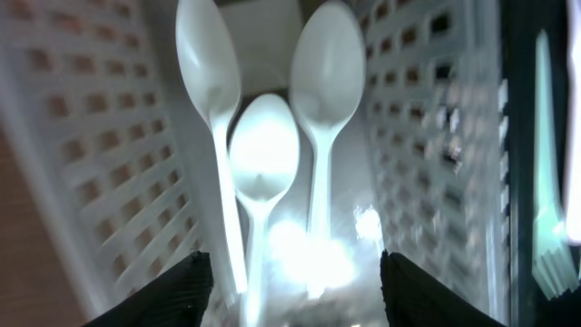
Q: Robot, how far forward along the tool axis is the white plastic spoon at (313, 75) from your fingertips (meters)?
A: 0.081 meters
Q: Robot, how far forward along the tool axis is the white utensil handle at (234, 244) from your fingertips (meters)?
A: 0.065 meters
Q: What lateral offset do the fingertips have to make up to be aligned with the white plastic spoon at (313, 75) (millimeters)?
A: right: 11 millimeters
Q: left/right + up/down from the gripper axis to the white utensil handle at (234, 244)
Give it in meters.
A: left: 0.033 meters / down: 0.048 meters
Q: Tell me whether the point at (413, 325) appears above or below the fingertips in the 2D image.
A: below
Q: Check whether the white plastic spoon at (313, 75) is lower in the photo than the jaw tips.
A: no
